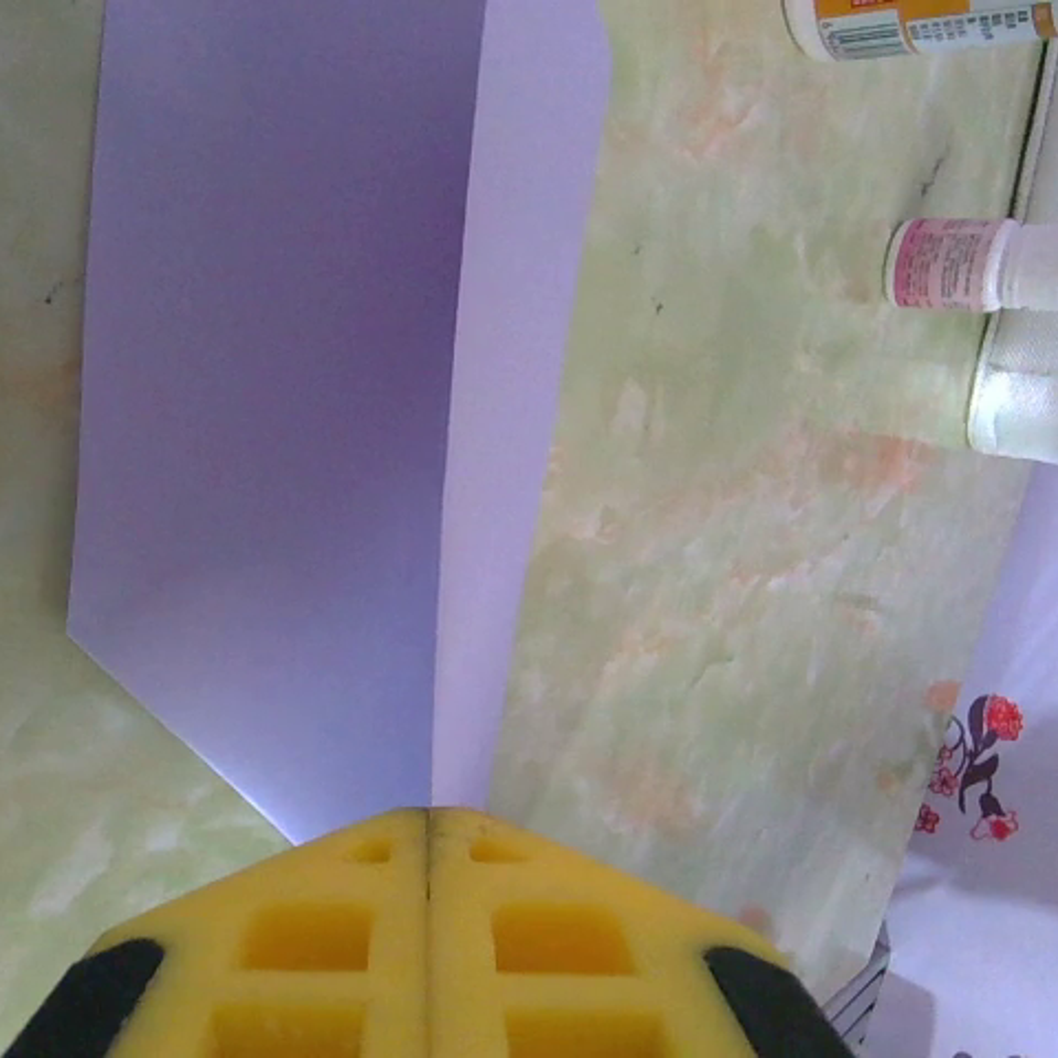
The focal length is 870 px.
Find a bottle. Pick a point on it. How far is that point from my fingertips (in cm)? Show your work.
Where the fingertips would meet: at (428, 799), depth ~ 9.5 cm
Bottle: at (979, 265), depth ~ 26.9 cm
Ahead = object depth - fingertip depth = 26.9 - 9.5 = 17.4 cm
Right of the fingertips ~ 17.5 cm
Down from the fingertips ~ -11.2 cm
Distance = sqrt(ahead**2 + right**2 + down**2) = sqrt(17.4**2 + 17.5**2 + (-11.2)**2) = 27.1 cm
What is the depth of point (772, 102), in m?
0.21
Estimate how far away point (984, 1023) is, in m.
0.61
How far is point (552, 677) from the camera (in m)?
0.20
